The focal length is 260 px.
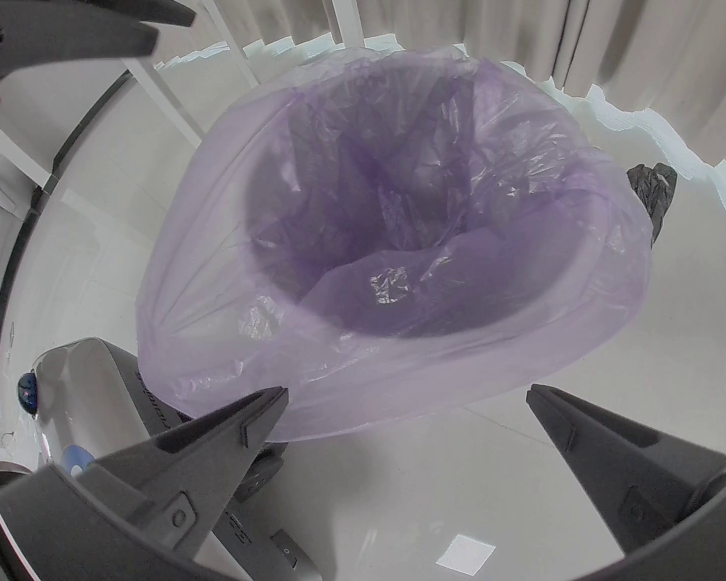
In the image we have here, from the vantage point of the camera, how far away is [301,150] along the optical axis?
0.534 ft

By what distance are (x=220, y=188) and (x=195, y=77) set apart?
1.39 meters

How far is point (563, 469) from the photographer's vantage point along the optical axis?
230 mm

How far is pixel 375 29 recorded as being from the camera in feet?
1.77

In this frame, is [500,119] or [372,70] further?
[372,70]

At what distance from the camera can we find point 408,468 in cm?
28.4

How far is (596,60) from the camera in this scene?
0.813ft

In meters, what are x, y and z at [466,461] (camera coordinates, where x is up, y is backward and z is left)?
(-0.211, -0.268, -0.117)

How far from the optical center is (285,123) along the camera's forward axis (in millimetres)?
152

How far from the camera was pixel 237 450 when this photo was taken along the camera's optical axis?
6.9 cm

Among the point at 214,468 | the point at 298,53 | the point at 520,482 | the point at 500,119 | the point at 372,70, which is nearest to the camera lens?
the point at 214,468

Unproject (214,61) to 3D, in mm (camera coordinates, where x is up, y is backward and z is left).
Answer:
(1072, -893, 781)

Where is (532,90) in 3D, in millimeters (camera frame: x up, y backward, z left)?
(126, -112, -105)

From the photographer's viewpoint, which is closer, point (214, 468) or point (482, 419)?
point (214, 468)

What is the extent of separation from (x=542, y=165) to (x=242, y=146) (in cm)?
18.0

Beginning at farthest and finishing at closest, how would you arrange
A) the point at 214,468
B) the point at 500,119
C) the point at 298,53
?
1. the point at 298,53
2. the point at 500,119
3. the point at 214,468

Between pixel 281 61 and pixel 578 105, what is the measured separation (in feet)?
3.01

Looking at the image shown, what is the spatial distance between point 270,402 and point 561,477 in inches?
14.44

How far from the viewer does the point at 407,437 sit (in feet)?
0.97

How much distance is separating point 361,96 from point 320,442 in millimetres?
390

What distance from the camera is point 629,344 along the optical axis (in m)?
0.24

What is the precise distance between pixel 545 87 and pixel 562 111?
1.796ft

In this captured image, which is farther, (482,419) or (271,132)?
(482,419)
